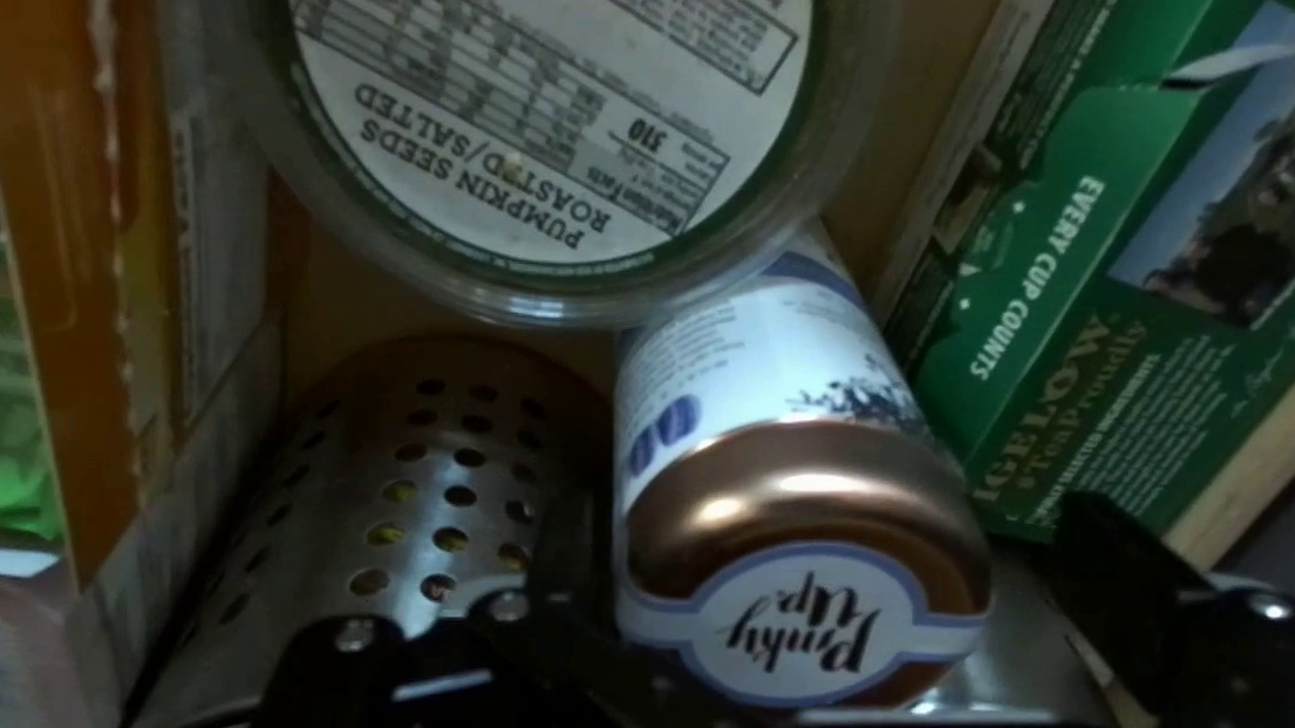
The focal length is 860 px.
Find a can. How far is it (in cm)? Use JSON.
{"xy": [803, 552], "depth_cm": 13.6}
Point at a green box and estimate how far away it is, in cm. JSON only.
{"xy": [1161, 247], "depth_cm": 16.2}
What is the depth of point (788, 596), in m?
0.142
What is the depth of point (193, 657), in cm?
17.9
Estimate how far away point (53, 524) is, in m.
0.141
